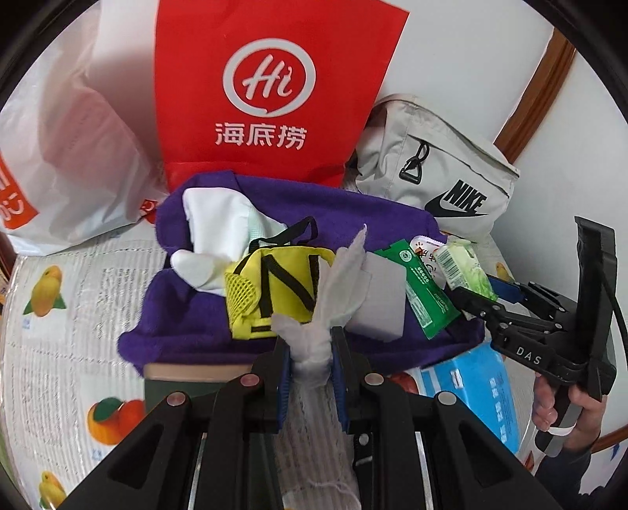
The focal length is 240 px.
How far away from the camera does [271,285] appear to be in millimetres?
193

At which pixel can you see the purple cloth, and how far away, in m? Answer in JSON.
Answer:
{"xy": [196, 306], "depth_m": 0.196}

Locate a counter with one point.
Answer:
(59, 314)

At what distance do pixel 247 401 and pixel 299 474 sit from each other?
5.82 inches

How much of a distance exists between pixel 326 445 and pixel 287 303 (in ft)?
0.426

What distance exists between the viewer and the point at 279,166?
25.9 centimetres

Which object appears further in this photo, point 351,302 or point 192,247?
point 192,247

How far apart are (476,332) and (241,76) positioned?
0.363 m

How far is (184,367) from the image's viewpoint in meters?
0.121

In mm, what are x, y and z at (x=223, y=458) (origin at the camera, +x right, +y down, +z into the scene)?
(-22, 47, 44)

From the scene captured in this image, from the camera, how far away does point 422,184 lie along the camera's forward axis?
0.295 meters

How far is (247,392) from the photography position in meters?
0.072

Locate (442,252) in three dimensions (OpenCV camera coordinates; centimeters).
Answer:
(12.4, -1.8, 20.0)

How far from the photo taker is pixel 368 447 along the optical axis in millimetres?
170

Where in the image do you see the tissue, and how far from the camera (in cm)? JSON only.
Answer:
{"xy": [334, 286], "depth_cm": 13.6}

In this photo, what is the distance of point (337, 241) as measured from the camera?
0.929 ft

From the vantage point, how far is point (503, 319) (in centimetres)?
13.4

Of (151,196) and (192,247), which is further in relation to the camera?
(151,196)

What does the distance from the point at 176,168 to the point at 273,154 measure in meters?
0.116
